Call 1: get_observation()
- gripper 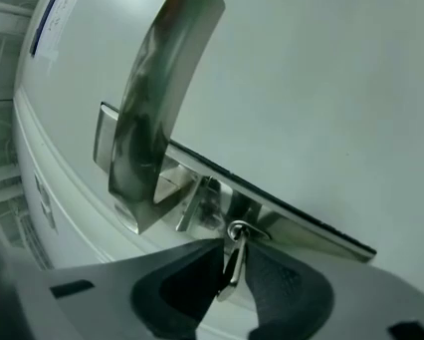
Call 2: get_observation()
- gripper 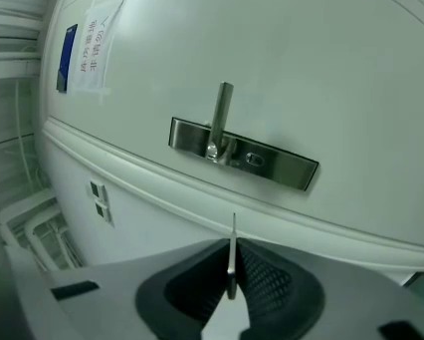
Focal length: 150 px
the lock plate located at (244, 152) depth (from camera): 29 centimetres
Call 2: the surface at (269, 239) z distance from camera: 33 centimetres
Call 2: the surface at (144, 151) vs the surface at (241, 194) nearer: the surface at (241, 194)
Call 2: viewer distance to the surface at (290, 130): 26 centimetres
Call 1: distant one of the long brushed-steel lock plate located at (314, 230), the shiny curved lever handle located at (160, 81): the long brushed-steel lock plate
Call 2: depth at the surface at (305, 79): 22 centimetres
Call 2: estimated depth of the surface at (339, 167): 24 centimetres
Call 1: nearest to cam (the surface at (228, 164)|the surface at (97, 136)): the surface at (228, 164)
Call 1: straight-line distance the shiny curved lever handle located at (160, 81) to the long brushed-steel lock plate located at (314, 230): 13 centimetres
